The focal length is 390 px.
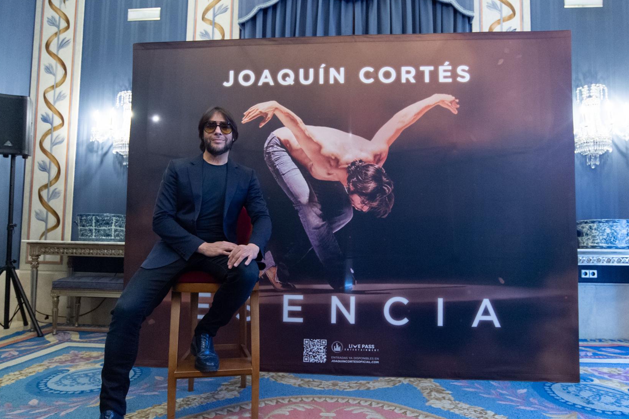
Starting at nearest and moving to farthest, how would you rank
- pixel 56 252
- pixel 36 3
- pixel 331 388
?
pixel 331 388
pixel 56 252
pixel 36 3

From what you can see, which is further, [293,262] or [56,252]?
[56,252]

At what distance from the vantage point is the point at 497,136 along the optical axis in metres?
2.47

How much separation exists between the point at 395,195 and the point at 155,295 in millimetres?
1501

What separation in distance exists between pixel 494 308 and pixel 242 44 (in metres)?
2.33

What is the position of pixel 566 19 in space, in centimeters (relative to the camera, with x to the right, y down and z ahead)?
(237, -178, 378)

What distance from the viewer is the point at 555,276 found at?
2348 millimetres

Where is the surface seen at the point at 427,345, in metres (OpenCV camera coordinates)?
(0.70, 0.84, 2.39)

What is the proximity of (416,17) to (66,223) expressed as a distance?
13.1 feet

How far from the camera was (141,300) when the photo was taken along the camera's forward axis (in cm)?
172

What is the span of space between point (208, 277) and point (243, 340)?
1.68 feet

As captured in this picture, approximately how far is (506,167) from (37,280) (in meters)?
4.15

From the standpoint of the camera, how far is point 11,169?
11.0 ft

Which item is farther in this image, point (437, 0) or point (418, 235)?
point (437, 0)

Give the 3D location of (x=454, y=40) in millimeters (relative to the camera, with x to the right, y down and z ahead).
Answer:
(893, -1070, 2554)

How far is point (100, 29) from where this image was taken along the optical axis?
13.8 feet

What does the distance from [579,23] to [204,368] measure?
4356 mm

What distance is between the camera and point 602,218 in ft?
11.5

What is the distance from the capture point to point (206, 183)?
2.03 meters

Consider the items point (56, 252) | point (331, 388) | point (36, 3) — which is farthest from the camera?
point (36, 3)

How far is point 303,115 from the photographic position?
2.59 meters

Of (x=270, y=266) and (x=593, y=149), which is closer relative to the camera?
(x=270, y=266)

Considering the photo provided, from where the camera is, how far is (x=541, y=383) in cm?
228
